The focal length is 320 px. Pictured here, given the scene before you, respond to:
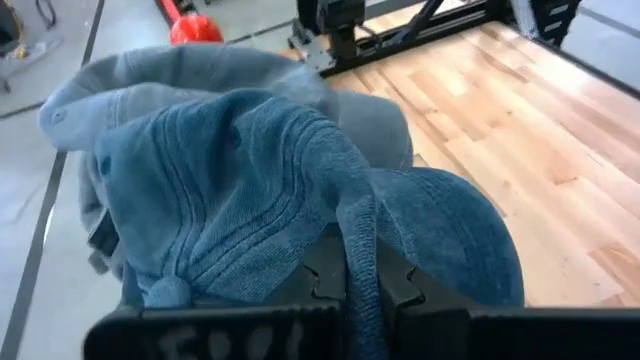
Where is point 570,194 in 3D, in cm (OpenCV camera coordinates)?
(34.0, 1.5, 43.9)

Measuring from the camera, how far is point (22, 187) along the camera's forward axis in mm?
1922

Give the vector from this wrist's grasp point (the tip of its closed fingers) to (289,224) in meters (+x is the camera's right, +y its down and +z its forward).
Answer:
(-0.022, -0.004, 0.009)

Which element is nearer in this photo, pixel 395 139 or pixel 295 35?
pixel 395 139

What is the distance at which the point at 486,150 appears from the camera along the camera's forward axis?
511mm

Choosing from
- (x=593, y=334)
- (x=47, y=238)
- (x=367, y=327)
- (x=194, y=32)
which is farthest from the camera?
(x=47, y=238)

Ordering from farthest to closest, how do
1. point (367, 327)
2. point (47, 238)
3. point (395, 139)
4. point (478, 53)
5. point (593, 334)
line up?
point (47, 238) > point (478, 53) > point (395, 139) > point (367, 327) > point (593, 334)

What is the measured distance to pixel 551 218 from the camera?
1.383 ft

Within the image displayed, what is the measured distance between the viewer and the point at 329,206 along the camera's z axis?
113 millimetres

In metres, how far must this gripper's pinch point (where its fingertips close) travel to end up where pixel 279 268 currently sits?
0.03

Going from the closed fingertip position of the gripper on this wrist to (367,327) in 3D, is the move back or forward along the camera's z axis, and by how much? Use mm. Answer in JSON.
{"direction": "back", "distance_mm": 35}

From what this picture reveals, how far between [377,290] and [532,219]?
44.1cm

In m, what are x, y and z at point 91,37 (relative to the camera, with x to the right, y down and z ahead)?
(-2.346, -1.480, 3.249)

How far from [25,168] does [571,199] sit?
2.75 meters

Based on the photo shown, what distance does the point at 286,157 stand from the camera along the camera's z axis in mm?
122

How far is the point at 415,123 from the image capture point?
57.4cm

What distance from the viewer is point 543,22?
79.3cm

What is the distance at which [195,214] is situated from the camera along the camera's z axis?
0.431 feet

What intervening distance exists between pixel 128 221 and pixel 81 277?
172.7 centimetres

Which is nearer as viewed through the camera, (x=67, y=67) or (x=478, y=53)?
(x=478, y=53)

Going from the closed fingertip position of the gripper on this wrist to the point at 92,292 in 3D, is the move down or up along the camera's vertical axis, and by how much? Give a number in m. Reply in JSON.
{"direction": "down", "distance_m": 0.458}

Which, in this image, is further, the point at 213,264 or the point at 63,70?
the point at 63,70

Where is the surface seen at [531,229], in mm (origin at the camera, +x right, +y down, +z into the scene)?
(271, 60, 416)

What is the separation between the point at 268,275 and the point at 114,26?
4.23 m

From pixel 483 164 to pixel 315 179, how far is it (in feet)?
1.49

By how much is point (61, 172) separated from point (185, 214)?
2382mm

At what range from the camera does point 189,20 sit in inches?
14.08
